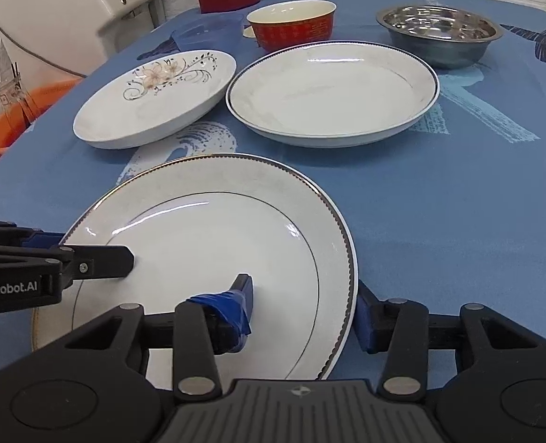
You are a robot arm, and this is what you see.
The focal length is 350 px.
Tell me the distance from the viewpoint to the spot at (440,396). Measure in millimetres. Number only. 51
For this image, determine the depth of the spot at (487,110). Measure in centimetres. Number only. 26.0
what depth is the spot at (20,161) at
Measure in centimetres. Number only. 35.8
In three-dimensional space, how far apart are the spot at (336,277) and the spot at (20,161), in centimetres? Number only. 42.1
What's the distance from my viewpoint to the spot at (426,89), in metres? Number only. 0.253
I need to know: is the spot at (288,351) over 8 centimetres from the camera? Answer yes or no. yes
